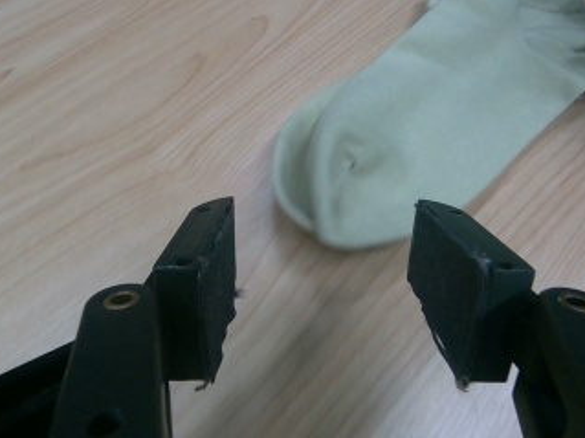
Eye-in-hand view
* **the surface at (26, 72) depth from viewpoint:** 19.7 cm.
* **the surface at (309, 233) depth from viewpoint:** 15.8 cm.
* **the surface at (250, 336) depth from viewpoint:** 14.0 cm.
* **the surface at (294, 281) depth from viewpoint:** 15.0 cm.
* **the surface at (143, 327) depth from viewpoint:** 6.4 cm.
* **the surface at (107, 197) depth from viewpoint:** 16.5 cm.
